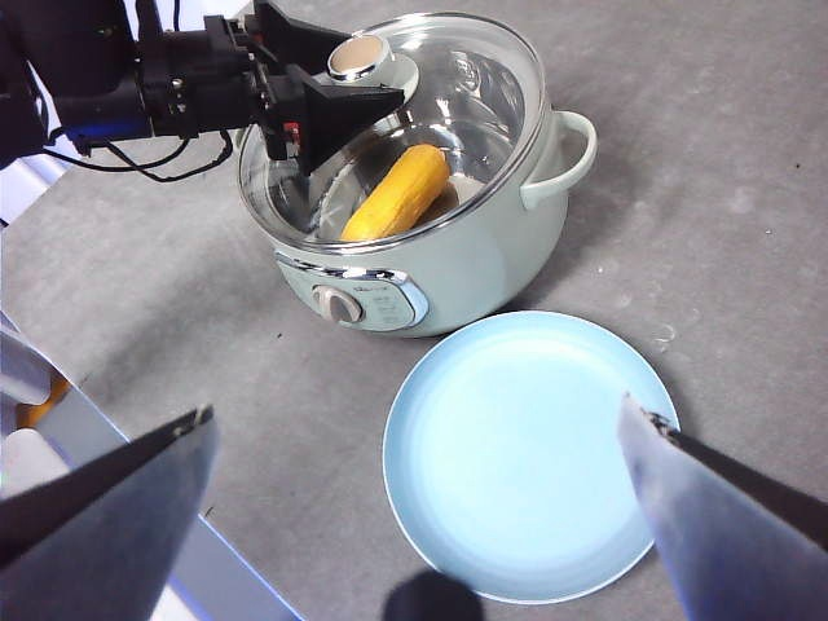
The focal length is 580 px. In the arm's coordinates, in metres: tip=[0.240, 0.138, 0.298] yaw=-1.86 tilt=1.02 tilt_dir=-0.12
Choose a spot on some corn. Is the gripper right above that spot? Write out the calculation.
Corn: pixel (396, 192)
Spot straight below the gripper: (535, 618)
Offset right in the image ≈ -0.071 m
Offset up in the image ≈ 0.289 m
Image right, in the arm's axes = (cos(yaw), sin(yaw)) = (cos(-1.86), sin(-1.86)) = (-0.285, -0.958)
Image up, in the arm's axes = (-sin(yaw), cos(yaw)) = (0.958, -0.285)
Move = offset right · image right + offset up · image up = -0.071 · (-0.285, -0.958) + 0.289 · (0.958, -0.285) = (0.297, -0.014) m
Target = tip + move = (0.240, 0.138) + (0.297, -0.014) = (0.537, 0.124) m
Distance to move = √(0.297² + (-0.014)²) = 0.297 m
Lined up (within 0.02 m)? 0.297 ≥ 0.02, so no
